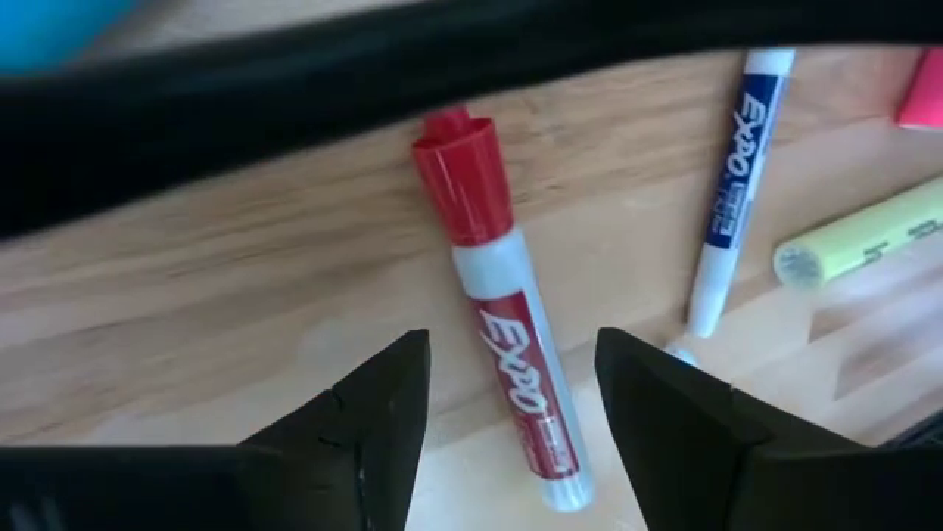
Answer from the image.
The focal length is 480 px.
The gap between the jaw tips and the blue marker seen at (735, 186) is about 8 cm.
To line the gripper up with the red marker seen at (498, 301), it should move 0 cm left and 1 cm up.
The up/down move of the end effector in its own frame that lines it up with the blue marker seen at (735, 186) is 3 cm up.
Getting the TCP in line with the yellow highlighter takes 12 cm right and 1 cm up.
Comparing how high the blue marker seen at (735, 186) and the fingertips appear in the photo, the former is higher.
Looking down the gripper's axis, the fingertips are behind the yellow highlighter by 6 cm.
